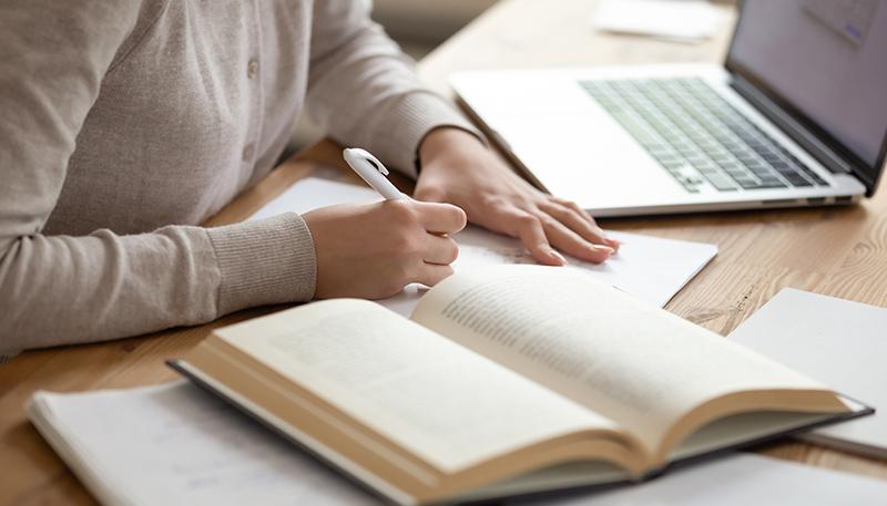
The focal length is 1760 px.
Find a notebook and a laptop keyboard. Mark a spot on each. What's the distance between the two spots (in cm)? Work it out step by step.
Notebook: at (486, 247), depth ≈ 119.1 cm
Laptop keyboard: at (700, 135), depth ≈ 136.6 cm
Offset across the image ≈ 19.1 cm
Depth offset = 136.6 − 119.1 = 17.5 cm
Straight-line distance = √(offset across the image² + depth offset²) = √(19.1² + 17.5²) = 25.9 cm
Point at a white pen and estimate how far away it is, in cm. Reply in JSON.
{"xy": [371, 172], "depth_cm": 111.9}
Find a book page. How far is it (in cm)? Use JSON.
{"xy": [599, 346], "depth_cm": 96.0}
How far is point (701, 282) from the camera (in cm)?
115.4
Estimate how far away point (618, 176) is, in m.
1.28
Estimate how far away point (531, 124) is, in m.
1.37
